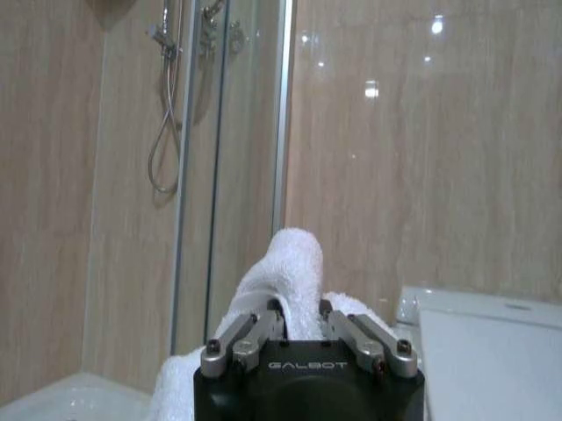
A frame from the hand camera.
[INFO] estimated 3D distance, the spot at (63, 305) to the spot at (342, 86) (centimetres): 125
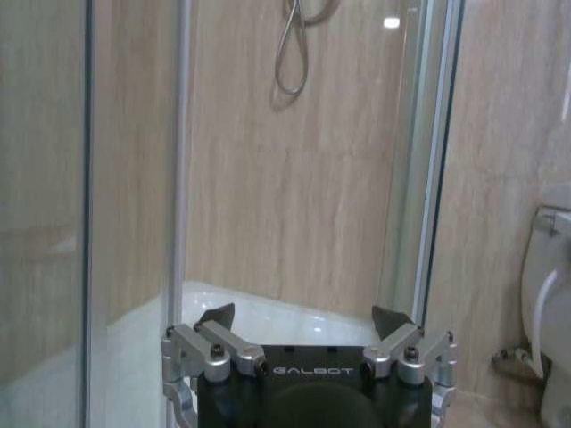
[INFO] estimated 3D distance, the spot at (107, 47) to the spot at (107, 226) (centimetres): 16
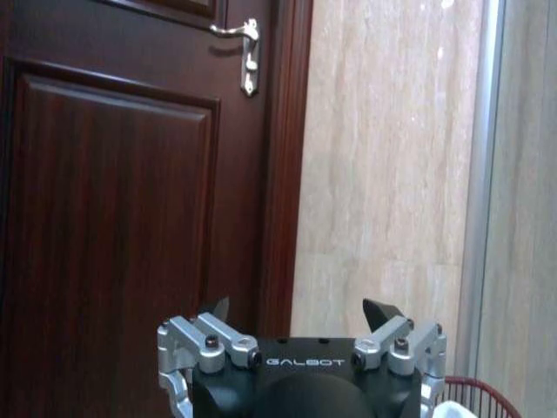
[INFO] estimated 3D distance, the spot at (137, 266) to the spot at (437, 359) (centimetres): 71
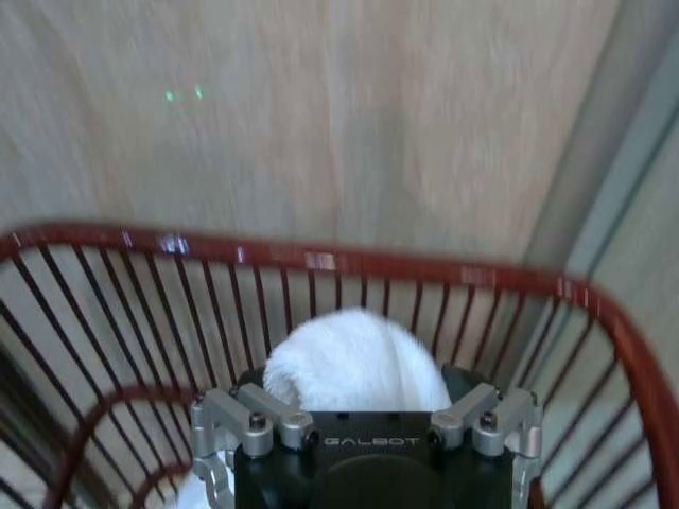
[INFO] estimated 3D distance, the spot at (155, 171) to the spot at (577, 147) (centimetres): 31
